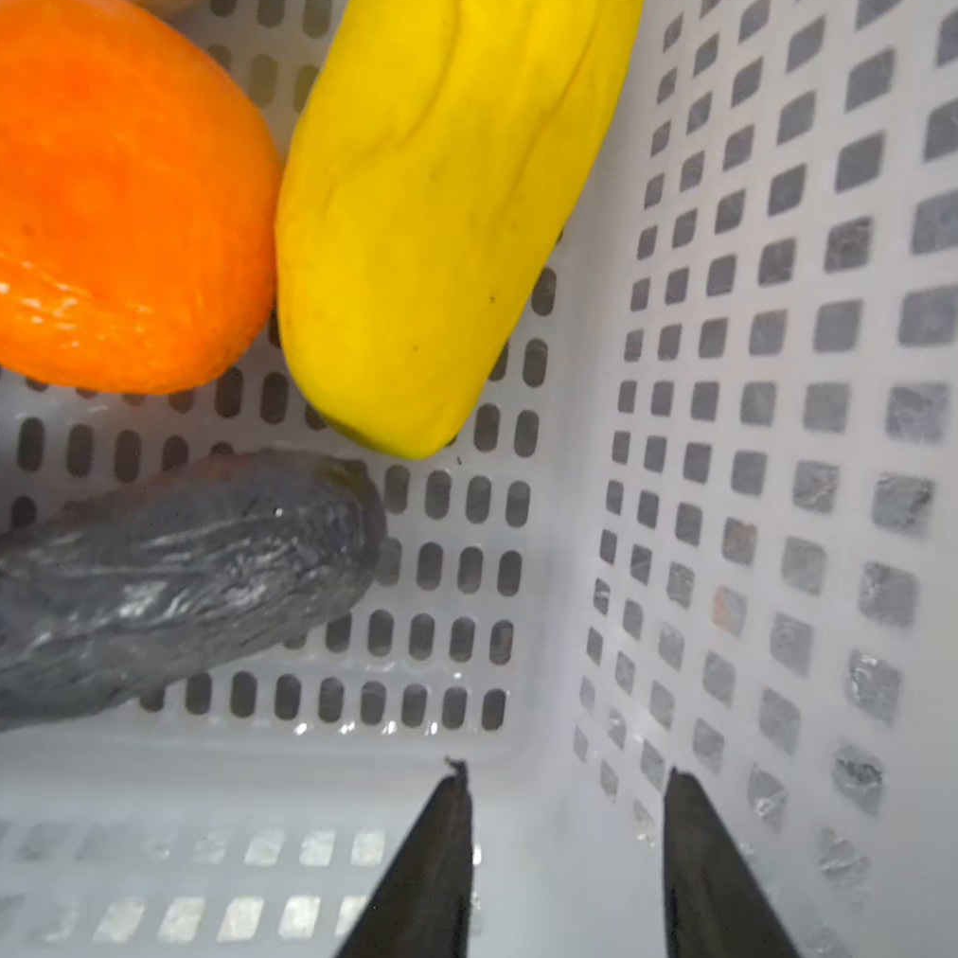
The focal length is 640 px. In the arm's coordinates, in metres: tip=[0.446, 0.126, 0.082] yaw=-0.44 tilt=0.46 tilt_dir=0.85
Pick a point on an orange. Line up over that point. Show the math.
Orange: pixel (61, 156)
Going straight down, the gripper lands at: (523, 657)
Gap right in the image ≈ -0.074 m
Gap up in the image ≈ 0.092 m
Image right, in the arm's axes = (cos(yaw), sin(yaw)) = (cos(-0.44), sin(-0.44)) = (0.905, -0.426)
Image up, in the arm's axes = (-sin(yaw), cos(yaw)) = (0.426, 0.905)
Move = gap right × image right + gap up × image up = -0.074 × (0.905, -0.426) + 0.092 × (0.426, 0.905) = (-0.028, 0.115) m
New position = tip + move = (0.446, 0.126) + (-0.028, 0.115) = (0.418, 0.241) m
Distance to move = √((-0.028)² + 0.115²) = 0.118 m
Lined up before moving (within 0.02 m)? 0.118 ≥ 0.02, so no
